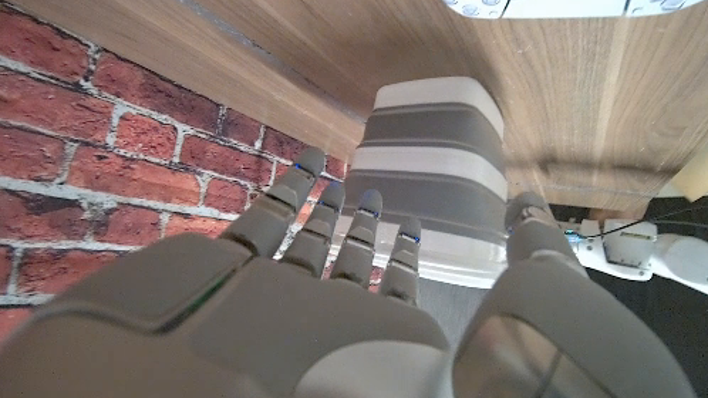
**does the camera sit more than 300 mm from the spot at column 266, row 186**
yes

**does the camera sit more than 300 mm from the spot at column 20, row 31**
yes

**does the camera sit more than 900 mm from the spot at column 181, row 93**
no

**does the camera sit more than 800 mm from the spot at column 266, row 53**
no

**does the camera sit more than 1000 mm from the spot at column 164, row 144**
no

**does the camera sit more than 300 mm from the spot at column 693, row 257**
yes

